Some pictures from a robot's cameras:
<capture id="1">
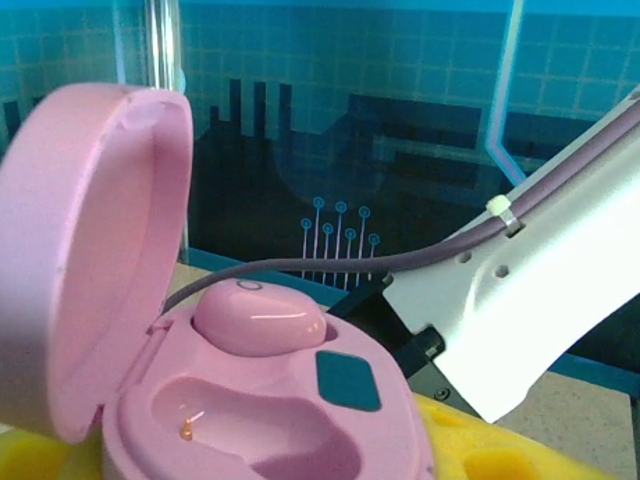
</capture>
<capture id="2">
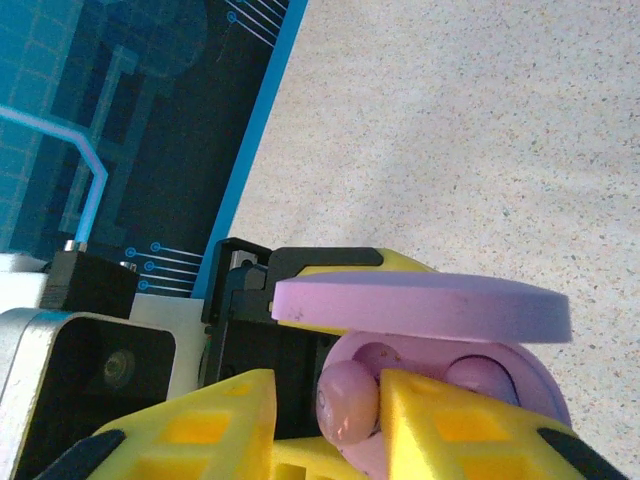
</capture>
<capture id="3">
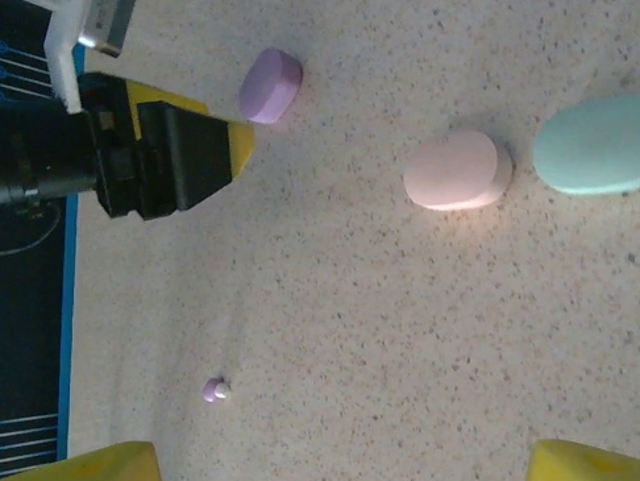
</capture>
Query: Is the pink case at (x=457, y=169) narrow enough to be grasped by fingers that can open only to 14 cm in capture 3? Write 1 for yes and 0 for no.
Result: 1
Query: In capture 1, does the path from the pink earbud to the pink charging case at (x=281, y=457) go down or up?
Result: Down
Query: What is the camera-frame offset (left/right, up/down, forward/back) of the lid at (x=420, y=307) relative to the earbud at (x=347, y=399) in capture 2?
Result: 0.9 cm right, 2.7 cm up and 3.1 cm back
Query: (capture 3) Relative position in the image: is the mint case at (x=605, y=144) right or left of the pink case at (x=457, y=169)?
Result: Right
